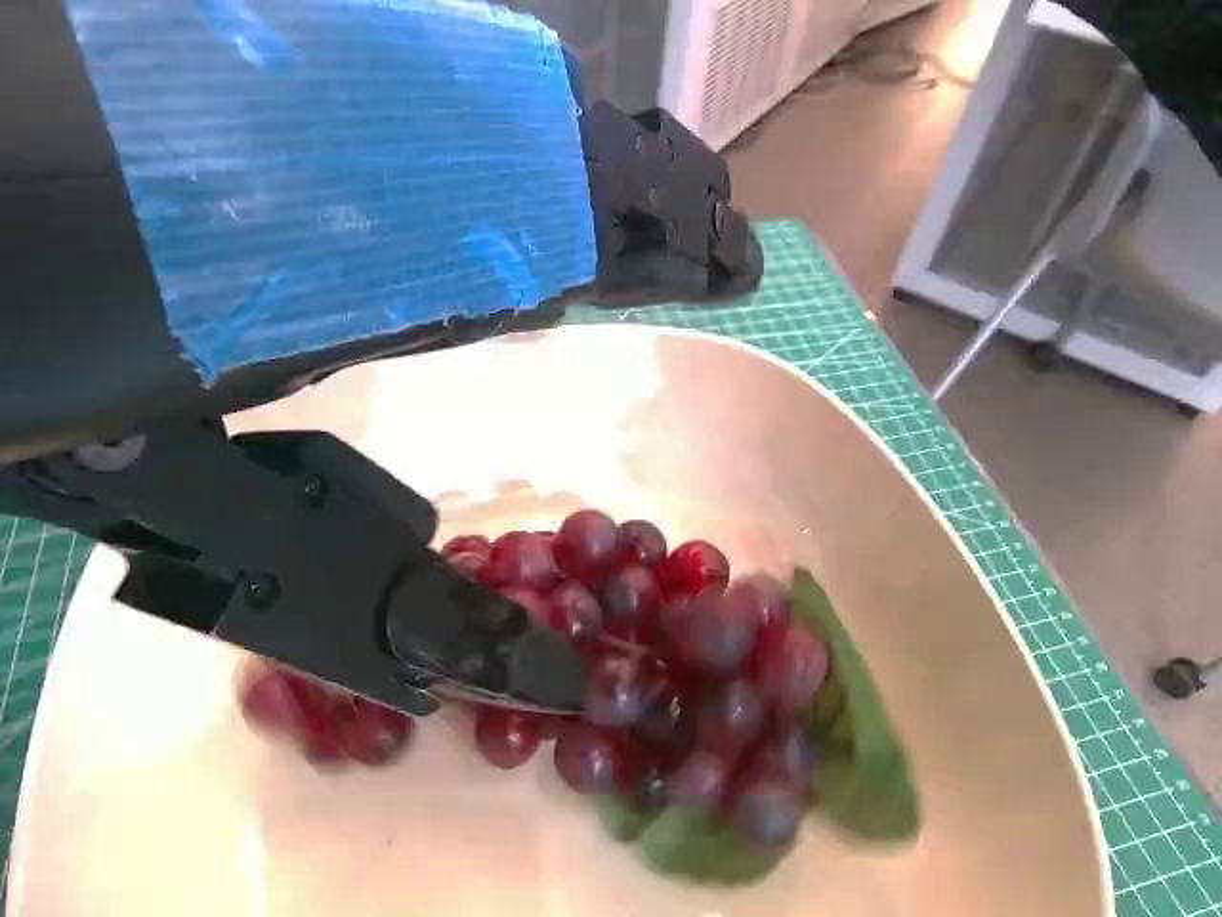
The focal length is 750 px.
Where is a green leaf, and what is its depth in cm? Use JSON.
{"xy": [690, 845], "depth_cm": 19.5}
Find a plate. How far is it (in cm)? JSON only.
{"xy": [159, 810], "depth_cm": 18.1}
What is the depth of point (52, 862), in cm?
15.3
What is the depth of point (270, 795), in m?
0.202
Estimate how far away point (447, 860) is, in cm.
19.6
